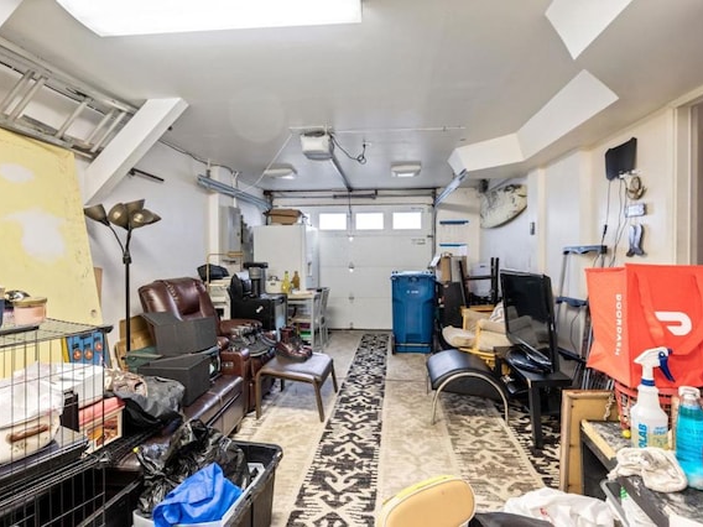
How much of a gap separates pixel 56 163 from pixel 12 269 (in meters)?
0.76

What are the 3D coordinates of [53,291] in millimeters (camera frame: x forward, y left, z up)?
(2053, 1750, -164)

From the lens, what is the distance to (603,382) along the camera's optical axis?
8.32ft

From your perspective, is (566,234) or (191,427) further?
(566,234)

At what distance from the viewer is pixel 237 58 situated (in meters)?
2.07

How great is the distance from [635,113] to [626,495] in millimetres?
2405

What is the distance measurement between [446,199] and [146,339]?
195 inches

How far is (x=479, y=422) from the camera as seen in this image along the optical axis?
109 inches

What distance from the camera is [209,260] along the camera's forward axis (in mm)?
4461

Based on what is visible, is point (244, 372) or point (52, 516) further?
point (244, 372)

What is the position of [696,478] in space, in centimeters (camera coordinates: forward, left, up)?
(93, -91, -57)

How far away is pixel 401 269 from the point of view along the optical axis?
6406 mm

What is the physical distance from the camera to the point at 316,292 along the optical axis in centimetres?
510

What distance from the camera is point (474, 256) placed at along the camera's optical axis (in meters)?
6.16

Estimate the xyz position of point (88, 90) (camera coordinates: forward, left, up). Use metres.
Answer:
(2.30, 1.74, 1.14)

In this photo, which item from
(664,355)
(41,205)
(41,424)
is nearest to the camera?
(41,424)

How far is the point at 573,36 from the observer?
164 centimetres

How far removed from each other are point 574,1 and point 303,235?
4.06m

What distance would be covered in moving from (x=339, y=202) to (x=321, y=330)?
2.47 m

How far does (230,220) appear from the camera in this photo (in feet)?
15.5

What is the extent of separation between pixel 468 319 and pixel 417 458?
7.24ft

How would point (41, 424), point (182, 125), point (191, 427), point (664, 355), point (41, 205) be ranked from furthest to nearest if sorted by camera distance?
point (182, 125) > point (41, 205) > point (191, 427) > point (664, 355) > point (41, 424)

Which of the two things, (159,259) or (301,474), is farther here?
(159,259)
